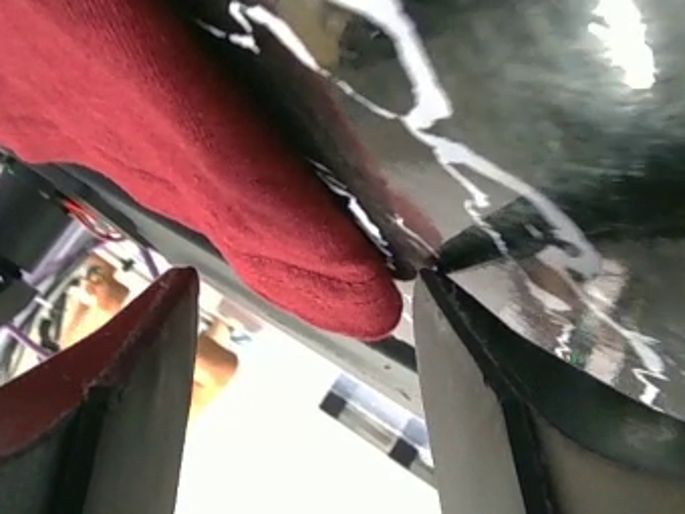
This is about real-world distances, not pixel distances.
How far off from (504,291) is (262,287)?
0.068m

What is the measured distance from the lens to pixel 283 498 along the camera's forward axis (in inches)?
103.25

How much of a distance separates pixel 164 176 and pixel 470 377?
0.107 m

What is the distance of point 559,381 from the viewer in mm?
92

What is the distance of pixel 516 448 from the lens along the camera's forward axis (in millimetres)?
80

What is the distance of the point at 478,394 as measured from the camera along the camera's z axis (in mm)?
97

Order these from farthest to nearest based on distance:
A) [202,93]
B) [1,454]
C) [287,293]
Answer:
[287,293] → [202,93] → [1,454]

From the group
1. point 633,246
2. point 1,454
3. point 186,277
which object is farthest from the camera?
point 186,277

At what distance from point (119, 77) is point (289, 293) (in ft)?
0.253

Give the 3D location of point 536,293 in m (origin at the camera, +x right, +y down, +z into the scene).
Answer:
(0.030, 0.005, 0.123)

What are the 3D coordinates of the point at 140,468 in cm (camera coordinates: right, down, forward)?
(-2.5, 2.6, 9.9)

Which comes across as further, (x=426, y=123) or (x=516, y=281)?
(x=516, y=281)

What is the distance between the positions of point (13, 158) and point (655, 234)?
546mm

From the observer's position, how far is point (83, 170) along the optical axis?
432 mm

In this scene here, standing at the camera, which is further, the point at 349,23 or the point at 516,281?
the point at 516,281

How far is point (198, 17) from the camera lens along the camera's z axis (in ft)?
0.343

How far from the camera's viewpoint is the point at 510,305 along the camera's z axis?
14.0cm

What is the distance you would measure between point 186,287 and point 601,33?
9.0 centimetres

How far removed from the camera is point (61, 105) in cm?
18.8

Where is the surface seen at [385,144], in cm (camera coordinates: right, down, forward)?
(0.6, -1.5, 10.5)

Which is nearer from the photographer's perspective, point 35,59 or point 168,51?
point 168,51

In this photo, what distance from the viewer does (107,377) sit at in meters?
0.091

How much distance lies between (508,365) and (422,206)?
0.032 metres
